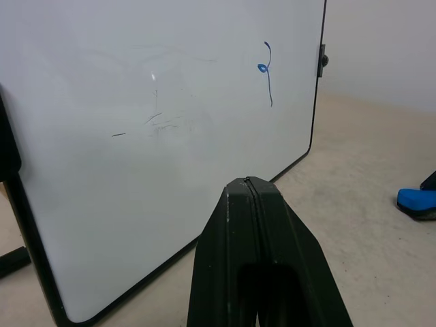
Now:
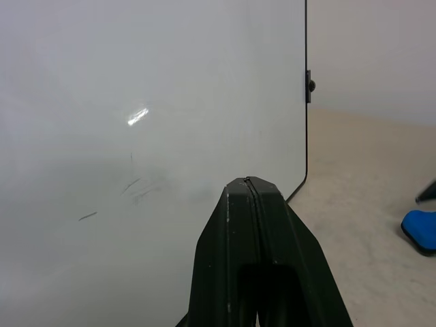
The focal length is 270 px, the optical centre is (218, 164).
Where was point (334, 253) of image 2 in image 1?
[331, 212]
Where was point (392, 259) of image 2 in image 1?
[384, 221]
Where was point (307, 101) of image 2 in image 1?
[318, 76]
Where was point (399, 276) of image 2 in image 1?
[388, 234]
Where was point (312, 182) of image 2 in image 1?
[316, 154]
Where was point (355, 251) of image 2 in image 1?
[350, 213]
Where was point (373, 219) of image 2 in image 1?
[372, 189]
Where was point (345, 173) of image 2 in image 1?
[351, 150]
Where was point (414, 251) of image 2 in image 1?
[406, 216]
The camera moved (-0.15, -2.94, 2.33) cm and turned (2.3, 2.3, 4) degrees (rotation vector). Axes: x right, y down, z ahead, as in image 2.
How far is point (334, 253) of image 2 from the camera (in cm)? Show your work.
In image 1: (331, 212)
Lens distortion: small
Corrected for the turn = (331, 212) rotated by (-2.3, -2.3, -4) degrees = (323, 215)
Shift in y = 215 - 253 = -38 px
Pixels from centre = 215 - 164 = 51 px
Depth = (focal length × move down - pixels from centre × move ahead) / shift = (270 × (-2.94) - 51 × 2.33) / (-38) = (-793.8 - 118.83) / (-38) = -912.63 / (-38) = 24.0 cm
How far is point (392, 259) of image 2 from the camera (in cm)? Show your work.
In image 1: (384, 221)
Lens distortion: small
Corrected for the turn = (384, 221) rotated by (-2.3, -2.3, -4) degrees = (375, 220)
Shift in y = 220 - 259 = -39 px
Pixels from centre = 220 - 164 = 56 px
Depth = (focal length × move down - pixels from centre × move ahead) / shift = (270 × (-2.94) - 56 × 2.33) / (-39) = (-793.8 - 130.48) / (-39) = -924.28 / (-39) = 23.7 cm
